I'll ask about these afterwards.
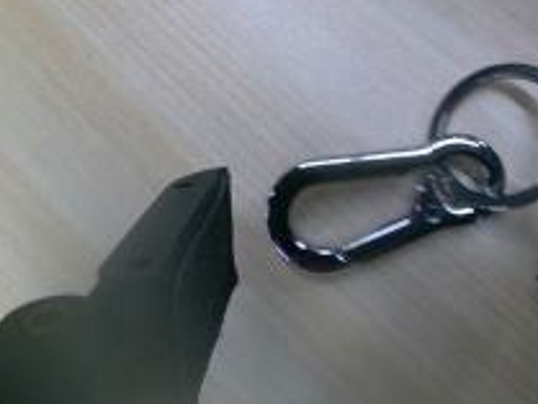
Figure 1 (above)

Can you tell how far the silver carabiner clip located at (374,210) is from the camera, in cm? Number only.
12
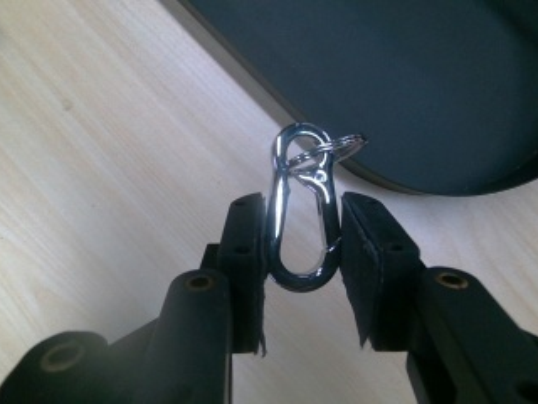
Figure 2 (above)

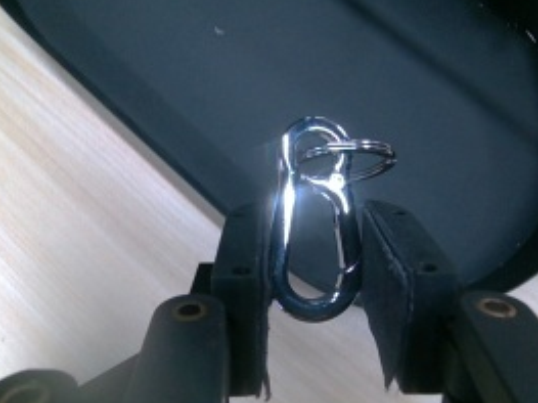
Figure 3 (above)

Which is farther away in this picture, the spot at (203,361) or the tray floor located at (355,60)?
tray floor located at (355,60)
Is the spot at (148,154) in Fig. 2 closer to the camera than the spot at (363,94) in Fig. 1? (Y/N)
N.
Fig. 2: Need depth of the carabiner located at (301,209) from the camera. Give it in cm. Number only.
19
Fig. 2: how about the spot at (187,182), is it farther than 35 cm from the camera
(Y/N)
N.
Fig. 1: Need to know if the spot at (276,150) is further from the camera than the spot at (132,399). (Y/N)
Y.
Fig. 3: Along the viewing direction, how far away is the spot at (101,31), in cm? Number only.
21
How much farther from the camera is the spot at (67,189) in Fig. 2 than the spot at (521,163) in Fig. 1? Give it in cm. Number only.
8
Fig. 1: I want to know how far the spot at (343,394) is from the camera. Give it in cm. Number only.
12
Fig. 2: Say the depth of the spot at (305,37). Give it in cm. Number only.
19
